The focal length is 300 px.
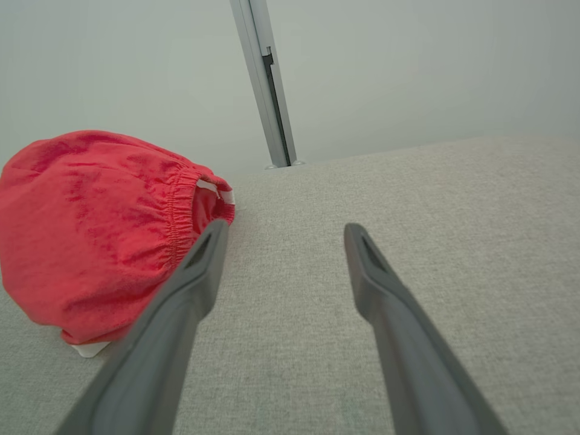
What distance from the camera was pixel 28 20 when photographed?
0.602m

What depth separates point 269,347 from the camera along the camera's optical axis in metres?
0.193

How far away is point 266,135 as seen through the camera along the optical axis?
706 millimetres

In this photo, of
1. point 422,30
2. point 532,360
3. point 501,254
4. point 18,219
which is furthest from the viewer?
point 422,30

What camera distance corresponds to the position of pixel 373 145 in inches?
27.30

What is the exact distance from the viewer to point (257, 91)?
0.651 meters

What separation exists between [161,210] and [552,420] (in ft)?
0.853

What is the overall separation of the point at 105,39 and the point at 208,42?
230mm

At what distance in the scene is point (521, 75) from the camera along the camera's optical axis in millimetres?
577

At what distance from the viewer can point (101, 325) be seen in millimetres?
191

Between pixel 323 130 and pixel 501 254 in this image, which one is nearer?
pixel 501 254

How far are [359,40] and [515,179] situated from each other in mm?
429

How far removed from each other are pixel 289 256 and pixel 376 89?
51.2 centimetres

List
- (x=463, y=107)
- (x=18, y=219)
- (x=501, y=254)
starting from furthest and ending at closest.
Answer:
(x=463, y=107)
(x=501, y=254)
(x=18, y=219)

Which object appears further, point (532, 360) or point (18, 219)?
point (18, 219)

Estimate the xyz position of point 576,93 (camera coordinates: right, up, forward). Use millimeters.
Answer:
(594, 256, 583)

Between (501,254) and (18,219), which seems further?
(501,254)

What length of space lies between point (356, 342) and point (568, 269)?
0.517 feet

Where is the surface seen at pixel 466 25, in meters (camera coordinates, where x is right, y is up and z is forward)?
(0.334, 0.363, 0.542)

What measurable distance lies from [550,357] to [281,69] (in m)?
0.628

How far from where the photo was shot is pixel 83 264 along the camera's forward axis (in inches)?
7.43

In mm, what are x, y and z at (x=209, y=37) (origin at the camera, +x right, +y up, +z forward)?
(-165, 371, 596)

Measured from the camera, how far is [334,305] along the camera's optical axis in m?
0.209
